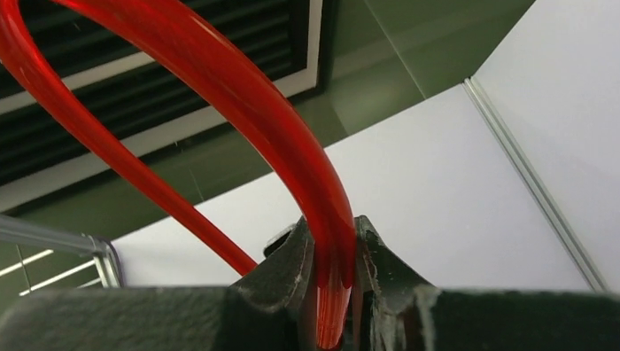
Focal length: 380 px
<question>Let me know the depth of the spot at (x=215, y=168). (Unit: meters)</question>
<answer>I'd estimate 2.93 metres.</answer>
<question>Let me know the depth of the spot at (x=149, y=68). (Unit: meters)</question>
<answer>I'd estimate 2.28 metres.</answer>
<question>Let me know the depth of the spot at (x=285, y=25). (Unit: meters)</question>
<answer>I'd estimate 2.02 metres.</answer>
<question>Let me know the depth of the spot at (x=593, y=79). (Unit: meters)</question>
<answer>I'd estimate 0.68 metres.</answer>
